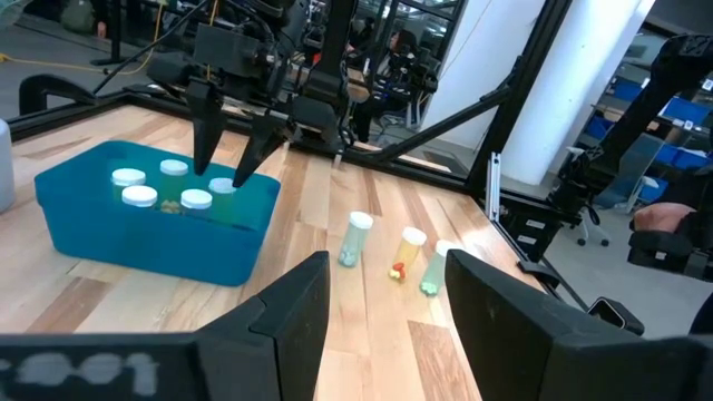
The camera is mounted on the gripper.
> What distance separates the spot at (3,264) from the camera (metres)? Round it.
0.28 metres
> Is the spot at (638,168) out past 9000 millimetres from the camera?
no
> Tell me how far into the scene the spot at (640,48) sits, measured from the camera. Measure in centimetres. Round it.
447 centimetres
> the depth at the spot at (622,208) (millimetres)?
3851 millimetres
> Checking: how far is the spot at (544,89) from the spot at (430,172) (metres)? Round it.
3.91 metres
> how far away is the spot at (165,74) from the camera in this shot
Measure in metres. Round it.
0.35 metres
